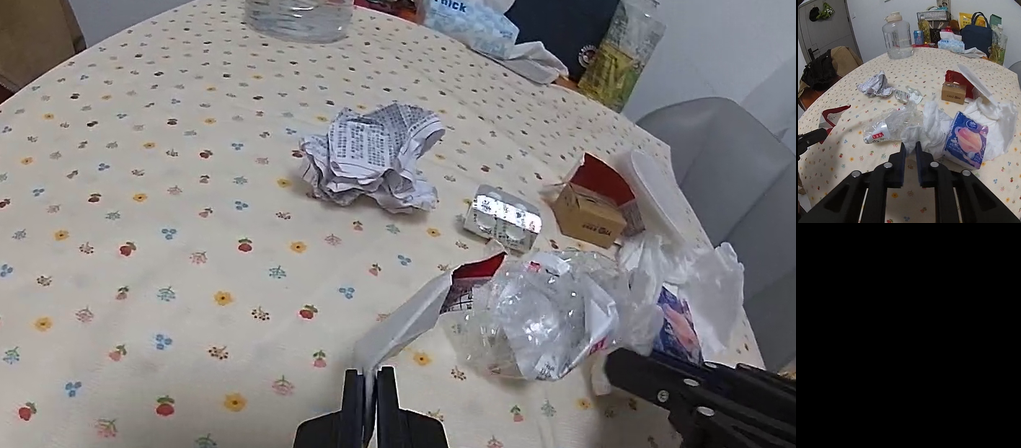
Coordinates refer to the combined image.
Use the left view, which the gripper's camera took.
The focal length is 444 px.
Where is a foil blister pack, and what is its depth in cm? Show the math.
Location: (500, 224)
Edge pixels: (493, 241), (514, 195)
Size in pixels = sqrt((514 - 493)^2 + (241 - 195)^2) = 51 px
Physical size ≈ 3.0 cm
Depth = focal length * physical size / size in pixels = 444 * 3.0 / 51 = 26.1 cm
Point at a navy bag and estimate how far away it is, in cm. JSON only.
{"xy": [560, 2], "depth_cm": 57.8}
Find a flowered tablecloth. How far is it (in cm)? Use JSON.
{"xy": [77, 277], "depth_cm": 16.4}
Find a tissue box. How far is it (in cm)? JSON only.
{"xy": [459, 12], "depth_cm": 53.3}
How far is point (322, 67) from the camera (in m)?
0.377
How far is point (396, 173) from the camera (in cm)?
22.0
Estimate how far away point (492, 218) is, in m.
0.242
